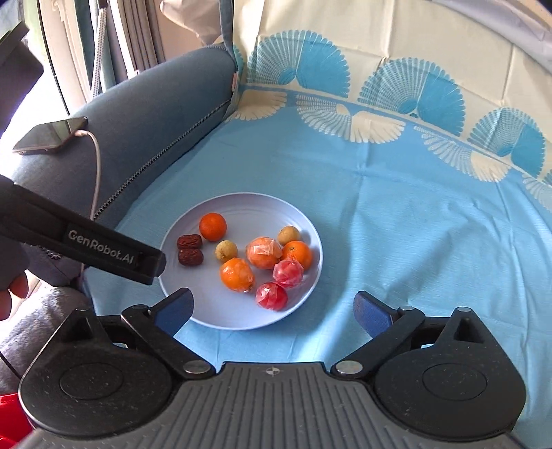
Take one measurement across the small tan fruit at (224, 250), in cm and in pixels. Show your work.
Actual size ≈ 2.7 cm
Endpoints: (215, 256), (236, 245)
Apparent size = sqrt((236 - 215)^2 + (256 - 245)^2) = 24 px
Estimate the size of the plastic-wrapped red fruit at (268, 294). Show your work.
Actual size ≈ 3.4 cm
Endpoints: (256, 292), (287, 299)
Apparent size = sqrt((287 - 256)^2 + (299 - 292)^2) = 32 px
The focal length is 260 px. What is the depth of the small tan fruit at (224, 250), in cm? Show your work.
Distance from the camera = focal length * actual size / apparent size = 260 * 2.7 / 24 = 29.2 cm
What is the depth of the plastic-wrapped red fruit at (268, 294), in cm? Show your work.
Distance from the camera = focal length * actual size / apparent size = 260 * 3.4 / 32 = 27.6 cm
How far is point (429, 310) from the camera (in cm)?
25.7
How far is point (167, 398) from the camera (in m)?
0.044
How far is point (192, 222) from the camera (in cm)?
33.5
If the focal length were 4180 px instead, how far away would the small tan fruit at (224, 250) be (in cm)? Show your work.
Distance from the camera = focal length * actual size / apparent size = 4180 * 2.7 / 24 = 470.2 cm
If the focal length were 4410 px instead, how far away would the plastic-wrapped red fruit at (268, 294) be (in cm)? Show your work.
Distance from the camera = focal length * actual size / apparent size = 4410 * 3.4 / 32 = 468.6 cm
